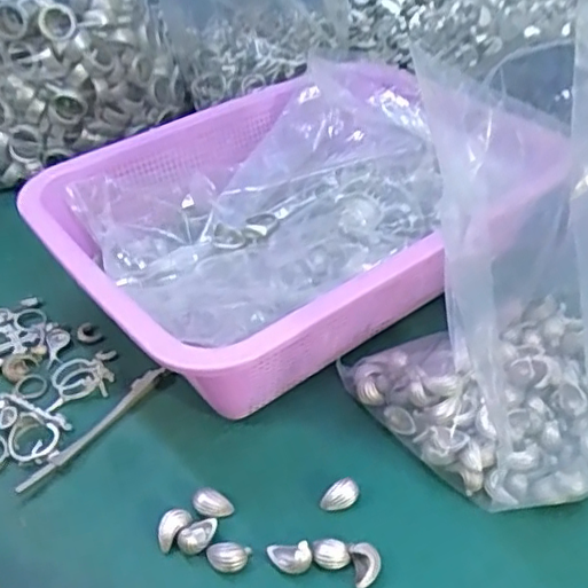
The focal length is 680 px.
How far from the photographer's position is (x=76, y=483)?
35.3cm

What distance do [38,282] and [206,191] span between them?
128mm

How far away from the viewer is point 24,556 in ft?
1.054

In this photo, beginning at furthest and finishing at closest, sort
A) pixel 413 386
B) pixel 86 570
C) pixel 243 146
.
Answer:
pixel 243 146
pixel 413 386
pixel 86 570

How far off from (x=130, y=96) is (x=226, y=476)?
332 mm

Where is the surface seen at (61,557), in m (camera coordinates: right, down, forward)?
(-0.109, 0.123, 0.319)

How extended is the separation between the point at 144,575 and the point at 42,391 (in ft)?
0.443

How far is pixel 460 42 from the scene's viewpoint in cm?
70.3

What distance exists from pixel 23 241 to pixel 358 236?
25.4 centimetres

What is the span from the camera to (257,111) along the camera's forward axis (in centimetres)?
50.6

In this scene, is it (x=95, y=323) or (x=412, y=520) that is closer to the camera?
(x=412, y=520)

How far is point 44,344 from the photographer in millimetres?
425

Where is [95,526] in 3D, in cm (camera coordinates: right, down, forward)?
(-9.6, 11.3, 33.3)

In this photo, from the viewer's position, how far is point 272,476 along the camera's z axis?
346 millimetres

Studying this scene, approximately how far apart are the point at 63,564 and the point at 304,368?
15.3cm

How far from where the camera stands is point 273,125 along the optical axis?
50.7cm

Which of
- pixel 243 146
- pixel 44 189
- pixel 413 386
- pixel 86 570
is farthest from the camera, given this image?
pixel 243 146

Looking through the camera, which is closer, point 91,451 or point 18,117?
point 91,451

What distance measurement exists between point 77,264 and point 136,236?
94 mm

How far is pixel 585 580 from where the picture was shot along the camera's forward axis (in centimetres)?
29.8

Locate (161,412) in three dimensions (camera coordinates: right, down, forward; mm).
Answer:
(-75, 66, 384)

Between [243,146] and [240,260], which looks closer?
[240,260]

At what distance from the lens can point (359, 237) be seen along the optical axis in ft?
1.399
